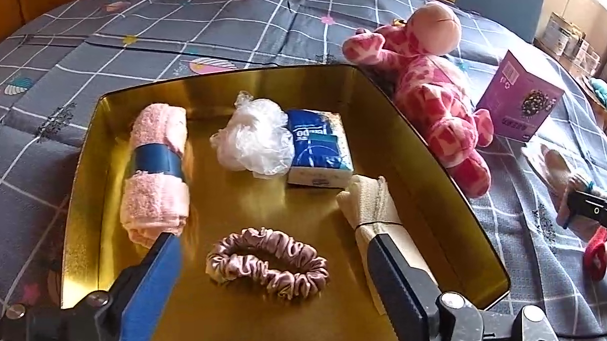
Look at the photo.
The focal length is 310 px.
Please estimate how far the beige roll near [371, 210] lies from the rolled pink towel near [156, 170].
0.165 meters
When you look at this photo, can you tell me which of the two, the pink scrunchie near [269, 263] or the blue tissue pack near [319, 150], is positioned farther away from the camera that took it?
The blue tissue pack
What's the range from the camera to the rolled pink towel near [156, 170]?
0.223 meters
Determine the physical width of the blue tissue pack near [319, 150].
0.048 meters
